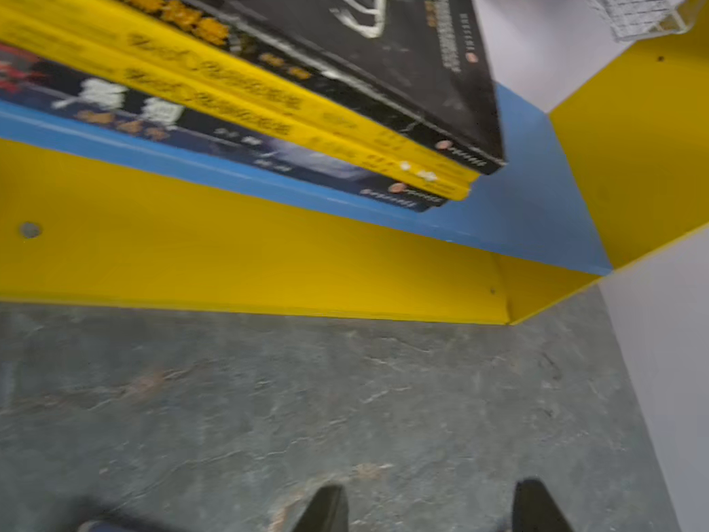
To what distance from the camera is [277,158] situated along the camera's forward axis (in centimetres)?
21.1

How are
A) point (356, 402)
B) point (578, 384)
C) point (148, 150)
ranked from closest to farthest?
point (148, 150)
point (356, 402)
point (578, 384)

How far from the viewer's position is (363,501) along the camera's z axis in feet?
1.12

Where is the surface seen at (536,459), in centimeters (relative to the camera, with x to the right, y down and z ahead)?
(19.5, 19.2, 46.9)

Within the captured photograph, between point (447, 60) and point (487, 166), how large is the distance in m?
0.06

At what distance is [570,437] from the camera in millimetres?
521

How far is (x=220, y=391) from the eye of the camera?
0.32 meters

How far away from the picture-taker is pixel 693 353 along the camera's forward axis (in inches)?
25.23

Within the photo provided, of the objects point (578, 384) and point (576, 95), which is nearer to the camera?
point (576, 95)

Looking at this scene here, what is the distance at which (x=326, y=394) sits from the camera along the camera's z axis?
14.32 inches

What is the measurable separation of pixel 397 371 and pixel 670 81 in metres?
0.38

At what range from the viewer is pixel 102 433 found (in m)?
0.28

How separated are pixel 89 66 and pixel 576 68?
621 mm

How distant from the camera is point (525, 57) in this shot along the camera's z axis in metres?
0.58

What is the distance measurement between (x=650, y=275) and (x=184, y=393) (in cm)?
73.7

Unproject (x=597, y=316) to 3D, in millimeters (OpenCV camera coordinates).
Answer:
(402, 78, 704)

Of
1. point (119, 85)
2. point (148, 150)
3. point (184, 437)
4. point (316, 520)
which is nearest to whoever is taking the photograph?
point (316, 520)

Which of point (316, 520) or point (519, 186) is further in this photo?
point (519, 186)

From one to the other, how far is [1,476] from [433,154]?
0.831ft

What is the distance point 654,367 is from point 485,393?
1.323ft

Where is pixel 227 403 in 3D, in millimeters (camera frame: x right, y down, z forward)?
(-80, 84, 320)

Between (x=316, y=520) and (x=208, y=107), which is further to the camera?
(x=208, y=107)

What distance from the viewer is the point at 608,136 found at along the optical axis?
0.46 metres
